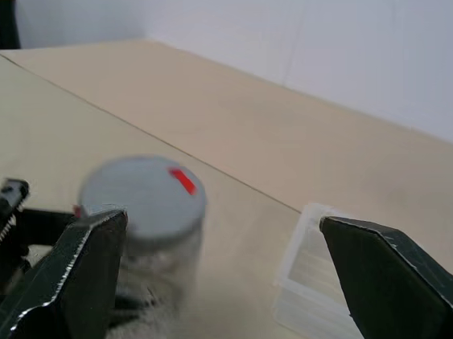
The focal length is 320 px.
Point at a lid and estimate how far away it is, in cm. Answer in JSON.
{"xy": [161, 195], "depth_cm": 12.5}
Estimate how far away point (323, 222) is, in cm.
10.2
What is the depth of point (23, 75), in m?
0.527
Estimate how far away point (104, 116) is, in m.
0.452
